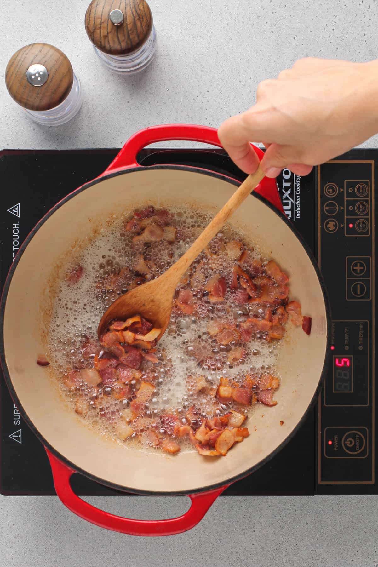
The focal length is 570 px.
How far away from the viewer does the wooden spoon sit?
=> 46.1 centimetres
Compute the norm of the vector from the dutch oven handle at pixel (127, 522) to the wooden spoon handle at pixel (214, 226).
=> 23.3 centimetres
Range to the wooden spoon handle at pixel (214, 226)?
=> 40.5 centimetres
Kindly provide the distance between the wooden spoon at pixel (169, 281) and the pepper shaker at pixel (43, 84).
=> 18.2 centimetres
